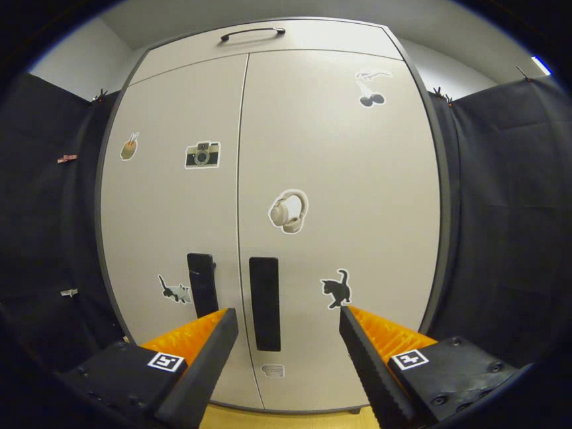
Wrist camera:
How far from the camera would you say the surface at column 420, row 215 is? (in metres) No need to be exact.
about 0.23 metres
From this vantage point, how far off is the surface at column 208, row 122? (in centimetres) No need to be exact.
about 25 centimetres
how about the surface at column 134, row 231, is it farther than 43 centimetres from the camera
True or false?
false
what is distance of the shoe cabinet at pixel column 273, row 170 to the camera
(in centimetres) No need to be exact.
about 24 centimetres
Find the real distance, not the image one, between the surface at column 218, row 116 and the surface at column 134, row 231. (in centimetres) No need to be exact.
about 22 centimetres
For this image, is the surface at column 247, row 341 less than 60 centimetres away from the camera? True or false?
true
